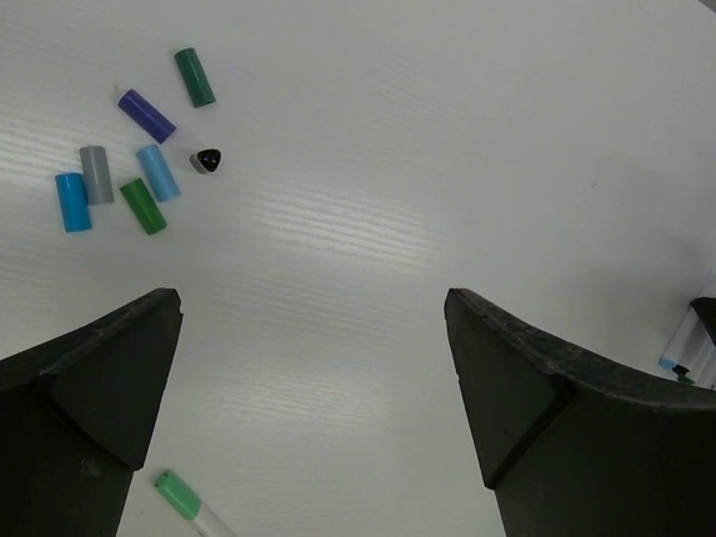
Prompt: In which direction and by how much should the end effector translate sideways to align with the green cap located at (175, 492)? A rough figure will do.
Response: The left/right displacement of the green cap located at (175, 492) relative to the tool tip is 9 cm left.

